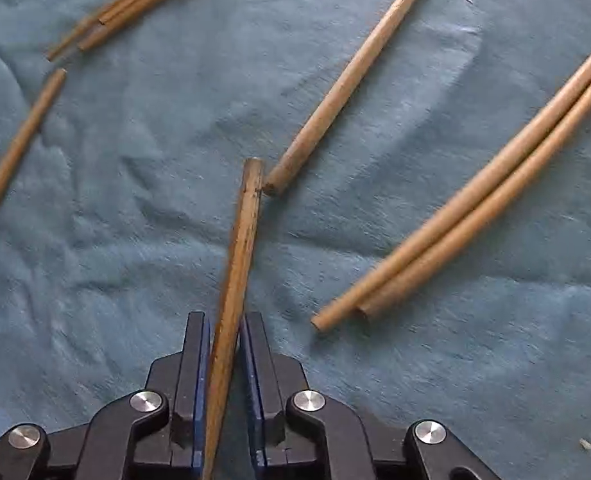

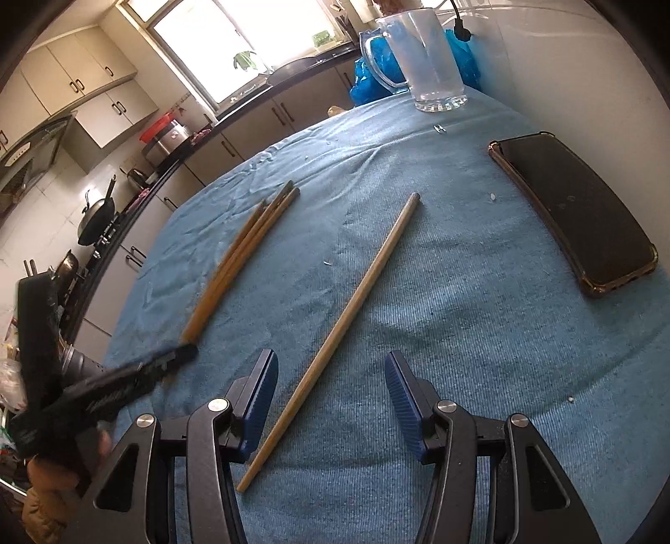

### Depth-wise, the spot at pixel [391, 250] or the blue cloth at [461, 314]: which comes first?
blue cloth at [461, 314]

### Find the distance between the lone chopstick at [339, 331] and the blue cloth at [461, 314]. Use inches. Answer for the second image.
2.8

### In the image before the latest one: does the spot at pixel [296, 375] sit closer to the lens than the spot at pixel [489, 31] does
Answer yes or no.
Yes.

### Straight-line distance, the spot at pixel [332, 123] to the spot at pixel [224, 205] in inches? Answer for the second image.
9.1

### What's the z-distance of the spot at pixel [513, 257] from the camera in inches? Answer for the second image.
4.9

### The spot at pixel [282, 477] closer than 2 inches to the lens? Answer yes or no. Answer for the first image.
No.

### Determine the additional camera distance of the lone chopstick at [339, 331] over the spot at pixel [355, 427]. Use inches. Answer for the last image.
1.3

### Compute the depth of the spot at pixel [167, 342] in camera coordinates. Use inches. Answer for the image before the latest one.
5.0

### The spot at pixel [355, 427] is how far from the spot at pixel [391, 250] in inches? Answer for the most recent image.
4.5

